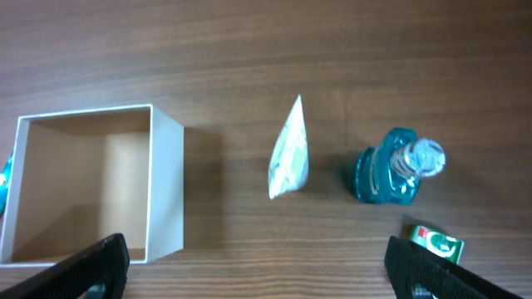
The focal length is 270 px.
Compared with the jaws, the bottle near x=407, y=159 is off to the right.
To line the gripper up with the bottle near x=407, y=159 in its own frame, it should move 0.12 meters to the right and 0.03 meters down.
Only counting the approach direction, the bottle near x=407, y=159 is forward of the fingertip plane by 0.12 meters.
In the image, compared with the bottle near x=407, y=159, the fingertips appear lower.
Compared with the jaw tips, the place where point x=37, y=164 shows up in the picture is higher.
